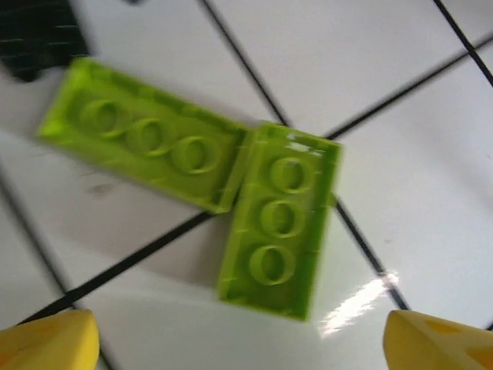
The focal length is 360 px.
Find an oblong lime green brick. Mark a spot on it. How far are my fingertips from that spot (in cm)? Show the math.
Where the fingertips would meet: at (239, 327), depth ~ 9.4 cm
Oblong lime green brick: at (114, 120), depth ~ 12.0 cm
Forward = object depth - fingertip depth = 12.0 - 9.4 = 2.6 cm
Right of the fingertips ~ -4.2 cm
Down from the fingertips ~ -6.0 cm
Straight-line distance = sqrt(forward**2 + right**2 + down**2) = sqrt(2.6**2 + (-4.2)**2 + (-6.0)**2) = 7.8 cm
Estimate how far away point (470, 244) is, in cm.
14.5
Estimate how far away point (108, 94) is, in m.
0.122
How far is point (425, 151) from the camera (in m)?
0.150
